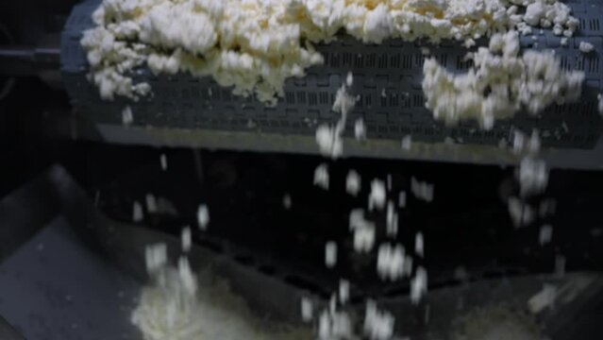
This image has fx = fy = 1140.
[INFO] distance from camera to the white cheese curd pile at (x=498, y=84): 5 feet.
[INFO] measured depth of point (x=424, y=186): 6 feet.
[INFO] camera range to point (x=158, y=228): 6 feet.
